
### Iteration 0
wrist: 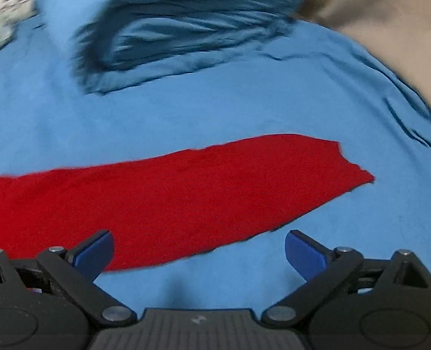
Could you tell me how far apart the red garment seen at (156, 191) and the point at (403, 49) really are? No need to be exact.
500 mm.
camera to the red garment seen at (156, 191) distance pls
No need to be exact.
293 mm.
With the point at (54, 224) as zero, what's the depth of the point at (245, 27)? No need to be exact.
228 mm.
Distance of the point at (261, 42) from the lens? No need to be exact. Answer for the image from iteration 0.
514 mm.

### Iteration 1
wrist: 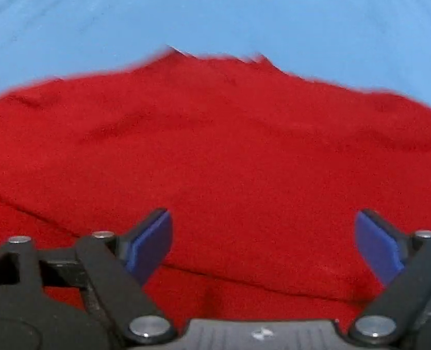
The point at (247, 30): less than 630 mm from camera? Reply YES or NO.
YES.
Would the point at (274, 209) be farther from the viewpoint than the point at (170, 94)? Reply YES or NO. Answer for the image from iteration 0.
NO.
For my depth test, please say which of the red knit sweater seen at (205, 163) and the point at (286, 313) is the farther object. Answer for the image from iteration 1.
The red knit sweater seen at (205, 163).
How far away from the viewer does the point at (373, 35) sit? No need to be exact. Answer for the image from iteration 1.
404 mm.
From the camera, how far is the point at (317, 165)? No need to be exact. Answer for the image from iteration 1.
280 mm.
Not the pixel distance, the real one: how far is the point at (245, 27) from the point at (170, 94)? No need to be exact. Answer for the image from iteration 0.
223 mm.
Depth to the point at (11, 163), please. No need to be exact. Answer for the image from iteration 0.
346 mm.
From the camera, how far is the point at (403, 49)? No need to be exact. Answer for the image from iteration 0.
398 mm.
